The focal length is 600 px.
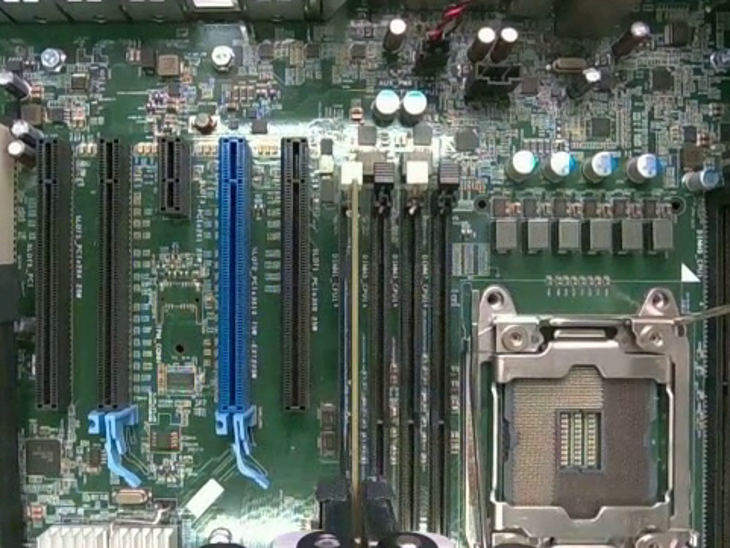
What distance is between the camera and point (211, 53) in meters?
0.204

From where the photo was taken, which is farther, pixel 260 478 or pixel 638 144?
pixel 638 144

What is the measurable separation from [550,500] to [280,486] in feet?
0.298

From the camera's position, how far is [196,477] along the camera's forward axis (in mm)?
198

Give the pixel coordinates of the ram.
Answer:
(352,336)

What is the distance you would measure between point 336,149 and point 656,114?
0.110 m

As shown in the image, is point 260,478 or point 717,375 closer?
point 260,478

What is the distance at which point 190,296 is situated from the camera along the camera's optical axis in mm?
200

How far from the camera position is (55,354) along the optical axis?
0.188 metres

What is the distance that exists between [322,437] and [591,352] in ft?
0.307

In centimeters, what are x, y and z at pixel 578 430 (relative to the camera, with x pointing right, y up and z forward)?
(7.2, -5.3, 20.4)

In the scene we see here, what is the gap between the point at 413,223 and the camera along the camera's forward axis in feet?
0.665

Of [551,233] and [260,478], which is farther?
[551,233]

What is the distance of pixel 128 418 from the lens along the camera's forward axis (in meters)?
0.193

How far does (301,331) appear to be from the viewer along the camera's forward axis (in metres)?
0.197

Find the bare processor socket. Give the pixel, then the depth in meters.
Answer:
[583, 433], 0.204 meters

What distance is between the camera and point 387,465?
0.653 feet

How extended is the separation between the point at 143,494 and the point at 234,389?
1.96 inches

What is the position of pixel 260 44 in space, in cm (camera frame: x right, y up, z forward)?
(-3.6, 7.8, 20.5)
